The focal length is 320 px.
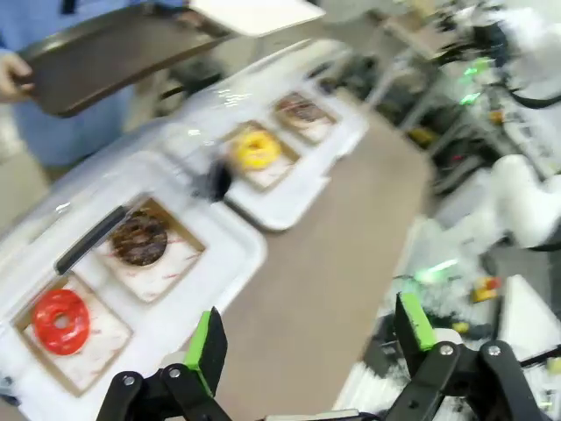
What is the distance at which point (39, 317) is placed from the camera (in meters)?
0.323

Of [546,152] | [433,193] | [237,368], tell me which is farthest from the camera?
[433,193]

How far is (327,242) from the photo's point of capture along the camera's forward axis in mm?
607

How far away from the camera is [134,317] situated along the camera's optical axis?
408 mm

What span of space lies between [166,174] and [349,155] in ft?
1.442

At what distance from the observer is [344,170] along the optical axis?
72.6cm

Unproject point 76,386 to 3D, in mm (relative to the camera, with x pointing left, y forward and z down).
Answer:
(271, 317, 228)

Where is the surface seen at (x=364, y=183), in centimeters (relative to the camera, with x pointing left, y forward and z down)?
(-19.8, 72.8, -7.3)

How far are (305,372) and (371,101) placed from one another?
2.053 meters

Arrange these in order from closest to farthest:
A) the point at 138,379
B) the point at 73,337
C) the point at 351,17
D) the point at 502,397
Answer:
the point at 502,397
the point at 138,379
the point at 73,337
the point at 351,17

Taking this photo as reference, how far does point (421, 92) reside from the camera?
2.392 meters

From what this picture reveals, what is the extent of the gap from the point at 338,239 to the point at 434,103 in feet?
9.217

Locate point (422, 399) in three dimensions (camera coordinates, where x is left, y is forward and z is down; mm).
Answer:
(-39, 71, 51)

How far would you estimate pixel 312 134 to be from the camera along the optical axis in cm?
72.8

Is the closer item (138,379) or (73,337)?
(138,379)

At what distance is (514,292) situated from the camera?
0.875 metres

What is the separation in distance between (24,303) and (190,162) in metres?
0.375

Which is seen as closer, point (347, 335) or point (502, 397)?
point (502, 397)

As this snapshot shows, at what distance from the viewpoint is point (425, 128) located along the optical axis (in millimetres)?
2576

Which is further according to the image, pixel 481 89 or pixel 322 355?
pixel 481 89

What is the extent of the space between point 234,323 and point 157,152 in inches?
13.07

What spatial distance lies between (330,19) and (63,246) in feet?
14.716

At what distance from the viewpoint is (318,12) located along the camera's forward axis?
4.304 feet
